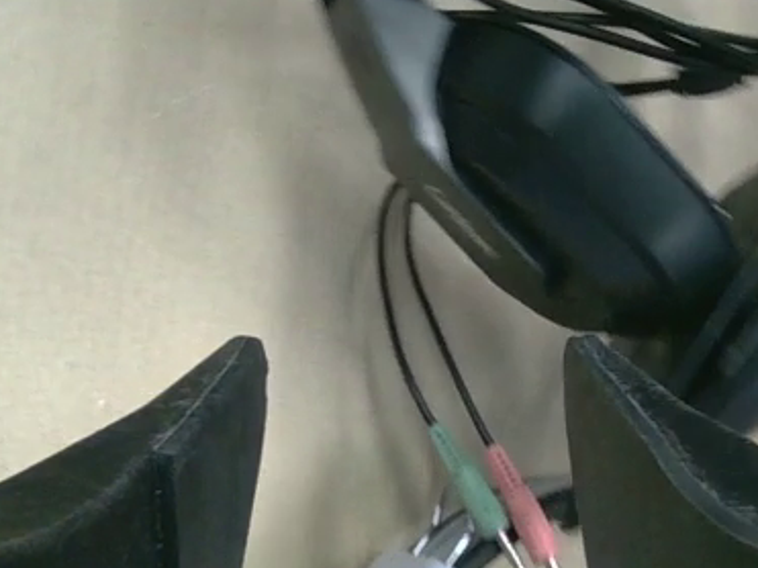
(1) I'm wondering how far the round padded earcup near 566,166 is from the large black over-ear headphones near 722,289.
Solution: 4.5cm
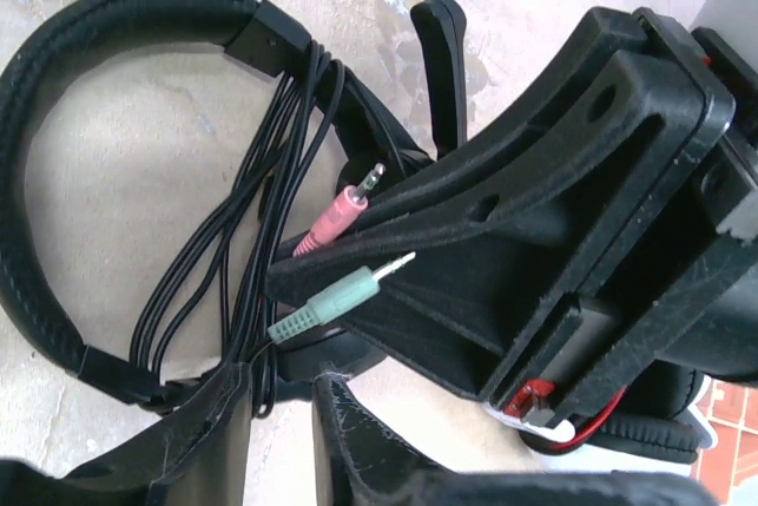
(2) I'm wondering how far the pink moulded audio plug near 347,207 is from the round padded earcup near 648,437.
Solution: 26.4cm
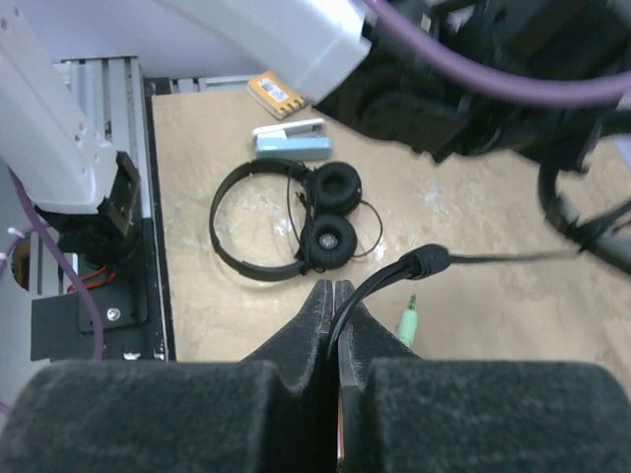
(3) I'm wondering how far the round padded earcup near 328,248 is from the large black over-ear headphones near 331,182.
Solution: 8.8cm
